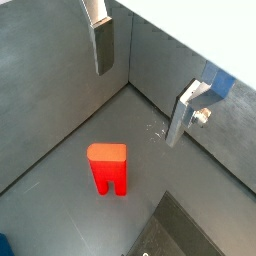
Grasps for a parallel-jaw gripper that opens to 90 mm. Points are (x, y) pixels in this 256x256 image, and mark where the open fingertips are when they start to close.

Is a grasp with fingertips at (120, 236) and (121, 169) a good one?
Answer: No

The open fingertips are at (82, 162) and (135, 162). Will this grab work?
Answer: Yes

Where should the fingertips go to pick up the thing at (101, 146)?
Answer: [[106, 195], [110, 140]]

